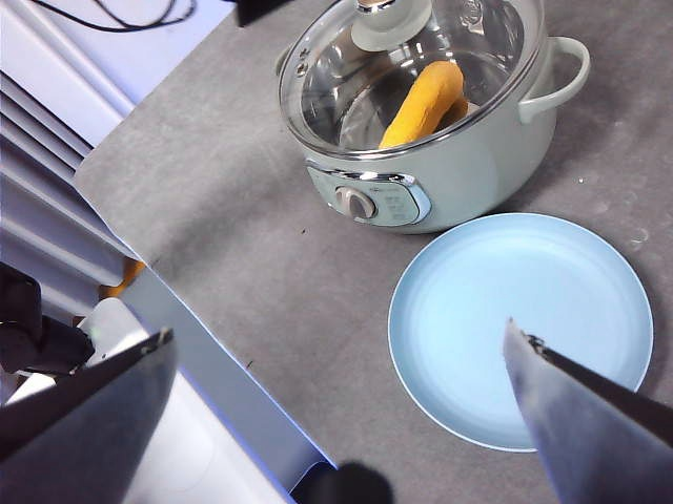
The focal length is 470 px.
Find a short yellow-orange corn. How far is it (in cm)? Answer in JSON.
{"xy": [423, 103], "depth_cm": 45.4}
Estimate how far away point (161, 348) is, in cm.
11.7
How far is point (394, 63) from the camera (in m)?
0.531
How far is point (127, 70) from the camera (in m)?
1.373
